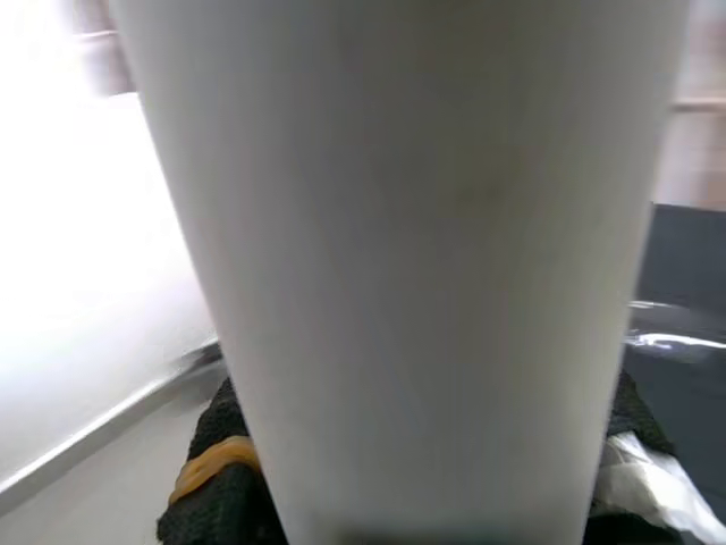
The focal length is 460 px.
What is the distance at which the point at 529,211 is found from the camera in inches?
1.93

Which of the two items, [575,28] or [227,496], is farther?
[227,496]

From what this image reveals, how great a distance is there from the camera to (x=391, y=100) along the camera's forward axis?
47mm

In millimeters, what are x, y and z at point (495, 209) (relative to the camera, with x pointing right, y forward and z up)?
(14, 49, 6)

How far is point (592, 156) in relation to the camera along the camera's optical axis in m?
0.048

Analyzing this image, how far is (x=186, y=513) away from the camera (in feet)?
0.221

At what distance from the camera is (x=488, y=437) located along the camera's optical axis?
0.195 feet

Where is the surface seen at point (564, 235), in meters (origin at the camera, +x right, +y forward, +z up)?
(0.022, 0.050, 0.003)

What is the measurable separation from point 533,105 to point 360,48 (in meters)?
0.019

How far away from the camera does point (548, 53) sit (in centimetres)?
4.6

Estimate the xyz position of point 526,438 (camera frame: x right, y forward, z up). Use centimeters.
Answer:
(2.2, 6.1, -2.3)

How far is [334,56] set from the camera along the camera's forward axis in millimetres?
46

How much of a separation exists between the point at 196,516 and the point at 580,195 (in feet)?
0.221

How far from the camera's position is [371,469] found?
0.204 ft

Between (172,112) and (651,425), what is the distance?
0.261 ft

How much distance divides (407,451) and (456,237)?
0.097 feet

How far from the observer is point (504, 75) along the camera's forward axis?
0.046 m
